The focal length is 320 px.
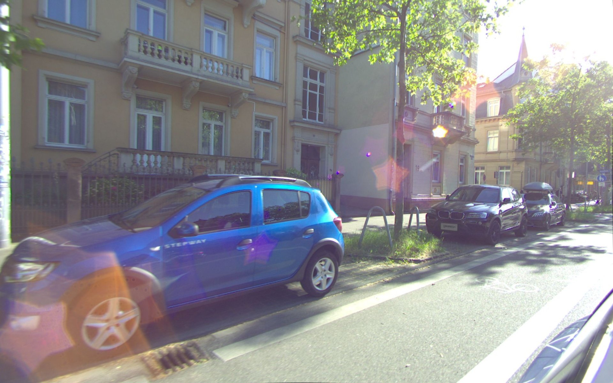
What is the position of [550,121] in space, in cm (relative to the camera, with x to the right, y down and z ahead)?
(1449, -372, 1847)

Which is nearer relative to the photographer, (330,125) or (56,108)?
(56,108)

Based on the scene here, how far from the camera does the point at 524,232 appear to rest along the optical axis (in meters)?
10.5

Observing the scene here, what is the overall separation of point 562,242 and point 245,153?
12.0 meters

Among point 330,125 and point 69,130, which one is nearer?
point 69,130

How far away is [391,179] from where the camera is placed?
15.5 m

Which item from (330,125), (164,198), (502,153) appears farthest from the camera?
(502,153)

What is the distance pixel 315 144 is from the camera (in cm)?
1783

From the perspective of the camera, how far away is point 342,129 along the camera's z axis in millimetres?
17924

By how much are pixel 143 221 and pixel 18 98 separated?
927 centimetres

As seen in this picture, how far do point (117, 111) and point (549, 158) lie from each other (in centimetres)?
3930

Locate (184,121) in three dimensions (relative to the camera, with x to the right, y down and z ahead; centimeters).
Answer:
(-482, -259, 1289)

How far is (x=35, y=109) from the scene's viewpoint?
9919mm

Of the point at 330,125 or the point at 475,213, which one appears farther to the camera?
the point at 330,125

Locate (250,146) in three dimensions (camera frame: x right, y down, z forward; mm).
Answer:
(-2441, -1849, 14910)

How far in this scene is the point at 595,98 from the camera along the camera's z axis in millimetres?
15760

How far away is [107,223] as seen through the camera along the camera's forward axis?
3168 millimetres

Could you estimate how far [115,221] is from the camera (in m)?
3.35

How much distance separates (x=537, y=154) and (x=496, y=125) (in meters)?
4.94

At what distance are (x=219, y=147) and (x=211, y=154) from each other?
735 millimetres

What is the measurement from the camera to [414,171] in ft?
55.2

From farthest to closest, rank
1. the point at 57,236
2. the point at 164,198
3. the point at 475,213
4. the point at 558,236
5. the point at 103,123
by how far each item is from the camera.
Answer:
the point at 103,123 → the point at 558,236 → the point at 475,213 → the point at 164,198 → the point at 57,236

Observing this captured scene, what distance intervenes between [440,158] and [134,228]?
18.9 m
